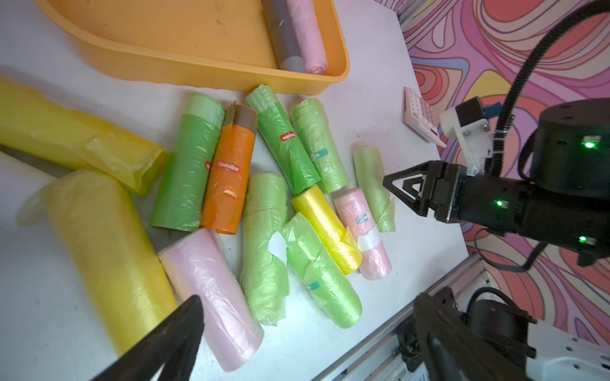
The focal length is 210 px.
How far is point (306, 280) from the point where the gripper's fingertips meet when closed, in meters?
0.19

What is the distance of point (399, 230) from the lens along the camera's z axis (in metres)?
0.44

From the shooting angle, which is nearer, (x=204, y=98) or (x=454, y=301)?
(x=204, y=98)

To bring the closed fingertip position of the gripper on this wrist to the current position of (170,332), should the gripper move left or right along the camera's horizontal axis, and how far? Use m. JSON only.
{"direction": "left", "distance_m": 0.049}

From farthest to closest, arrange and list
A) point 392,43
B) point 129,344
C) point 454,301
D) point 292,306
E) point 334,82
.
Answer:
1. point 392,43
2. point 454,301
3. point 334,82
4. point 292,306
5. point 129,344

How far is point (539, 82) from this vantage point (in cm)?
47.1

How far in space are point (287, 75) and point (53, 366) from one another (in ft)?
1.13

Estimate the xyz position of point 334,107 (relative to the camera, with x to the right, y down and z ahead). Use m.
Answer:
(0.056, -0.146, 0.415)

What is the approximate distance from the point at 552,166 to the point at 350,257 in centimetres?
22.5

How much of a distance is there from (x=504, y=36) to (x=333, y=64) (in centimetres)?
47.0

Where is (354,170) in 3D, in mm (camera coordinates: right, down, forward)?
(92, -31, 408)

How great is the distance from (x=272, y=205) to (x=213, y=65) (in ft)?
0.51

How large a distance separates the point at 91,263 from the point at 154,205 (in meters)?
0.07

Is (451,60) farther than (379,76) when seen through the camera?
Yes

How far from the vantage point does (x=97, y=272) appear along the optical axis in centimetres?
16.9

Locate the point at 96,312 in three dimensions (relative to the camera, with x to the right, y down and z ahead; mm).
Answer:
(-169, 95, 172)

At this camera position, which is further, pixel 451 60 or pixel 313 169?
pixel 451 60

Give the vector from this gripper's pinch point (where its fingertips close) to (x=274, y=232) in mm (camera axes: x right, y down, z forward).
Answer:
(-36, -2, 150)

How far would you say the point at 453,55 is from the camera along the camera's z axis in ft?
1.97

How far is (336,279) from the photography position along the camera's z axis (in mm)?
279

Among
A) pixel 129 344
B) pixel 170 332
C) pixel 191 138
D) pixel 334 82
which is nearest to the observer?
pixel 170 332

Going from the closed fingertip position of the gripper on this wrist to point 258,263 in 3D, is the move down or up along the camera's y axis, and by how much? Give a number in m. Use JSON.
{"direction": "down", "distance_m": 0.028}

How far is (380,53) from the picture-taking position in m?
0.55

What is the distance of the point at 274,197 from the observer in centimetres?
25.7

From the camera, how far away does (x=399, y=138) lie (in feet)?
1.68

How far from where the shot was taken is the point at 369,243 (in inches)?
12.83

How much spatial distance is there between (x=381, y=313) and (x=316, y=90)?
1.219 feet
